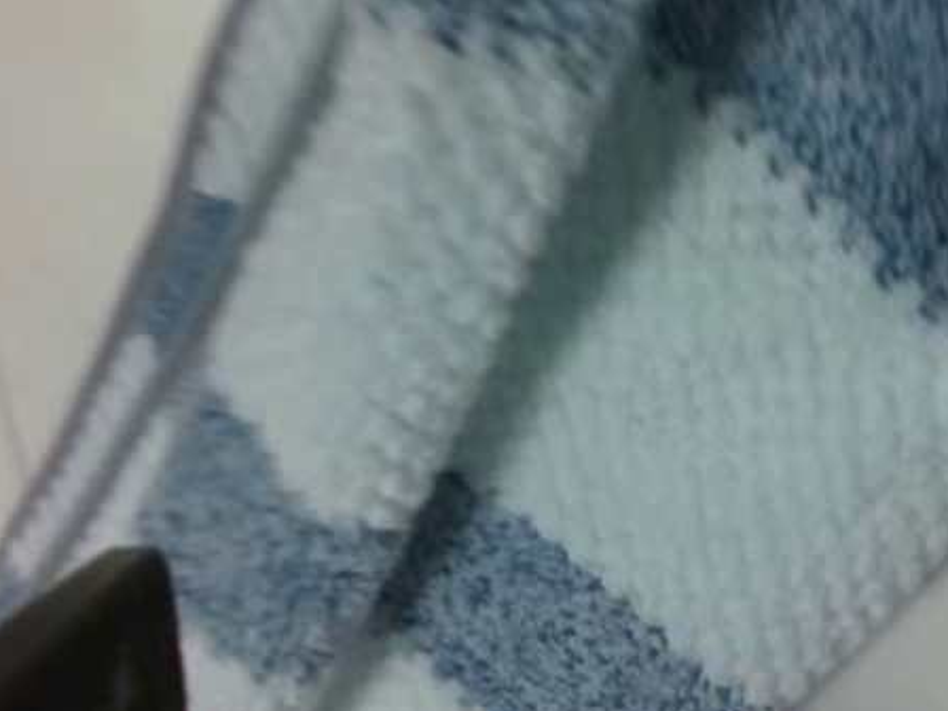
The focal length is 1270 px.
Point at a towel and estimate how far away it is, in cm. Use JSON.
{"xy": [680, 204], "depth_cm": 21.2}
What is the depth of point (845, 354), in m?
0.211
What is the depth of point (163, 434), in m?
0.300
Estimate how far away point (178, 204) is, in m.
0.277
